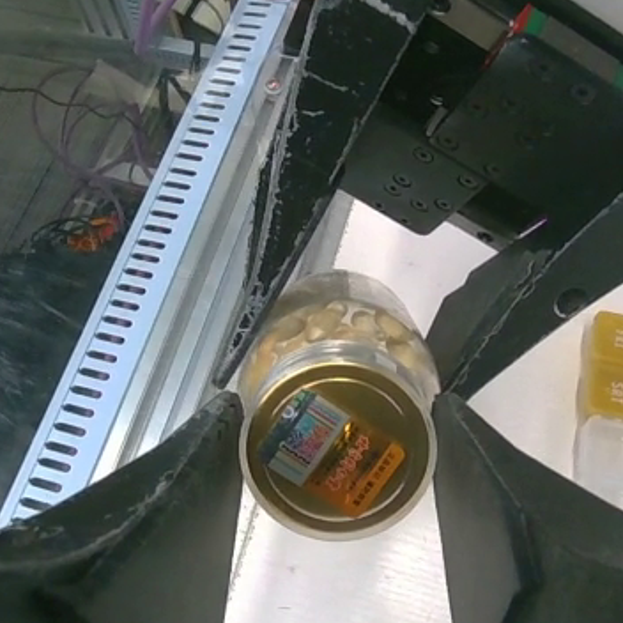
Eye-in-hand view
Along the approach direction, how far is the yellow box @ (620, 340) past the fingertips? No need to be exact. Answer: 142 millimetres more.
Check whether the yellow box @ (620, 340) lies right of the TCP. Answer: yep
